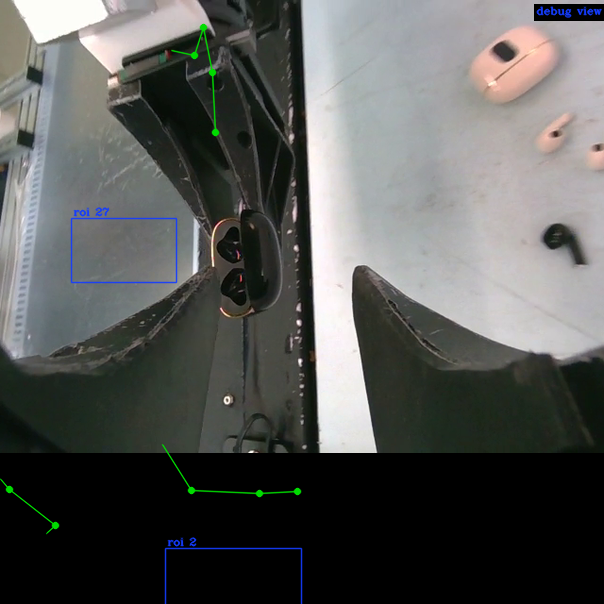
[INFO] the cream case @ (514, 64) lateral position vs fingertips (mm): right: 161
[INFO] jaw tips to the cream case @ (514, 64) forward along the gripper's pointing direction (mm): 188
